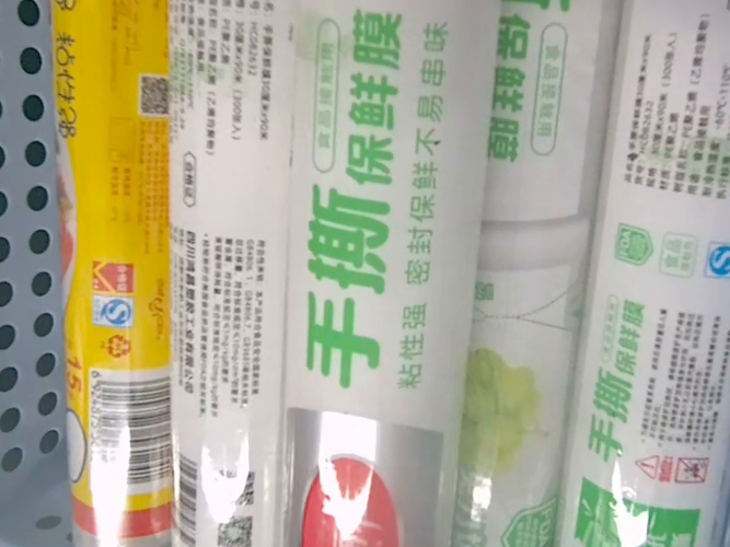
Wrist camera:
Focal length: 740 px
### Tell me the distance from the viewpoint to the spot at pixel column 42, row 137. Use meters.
It's 0.260m away.

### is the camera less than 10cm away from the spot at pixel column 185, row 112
no

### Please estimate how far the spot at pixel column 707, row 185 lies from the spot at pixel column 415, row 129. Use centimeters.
Around 7.4cm.

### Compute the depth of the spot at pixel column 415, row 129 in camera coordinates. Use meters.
Roughly 0.165m from the viewpoint.

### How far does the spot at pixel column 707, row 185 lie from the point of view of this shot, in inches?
The depth is 7.0in.

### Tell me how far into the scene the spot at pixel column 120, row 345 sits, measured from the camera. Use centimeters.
It's 23.0cm away.

